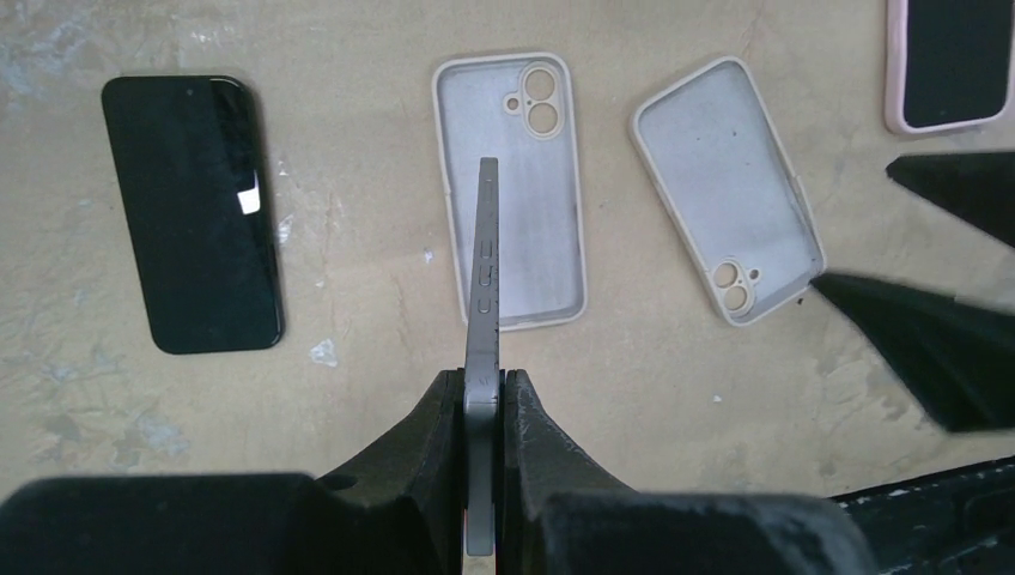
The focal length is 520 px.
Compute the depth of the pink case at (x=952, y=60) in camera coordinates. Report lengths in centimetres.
Approximately 29.9 cm.

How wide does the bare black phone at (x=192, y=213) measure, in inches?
Approximately 2.8 in.

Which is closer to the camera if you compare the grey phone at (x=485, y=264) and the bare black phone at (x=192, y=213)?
The grey phone.

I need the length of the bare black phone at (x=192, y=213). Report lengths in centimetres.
Approximately 14.5 cm.

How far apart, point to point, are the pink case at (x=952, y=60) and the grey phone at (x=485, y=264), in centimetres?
Approximately 33.5 cm.

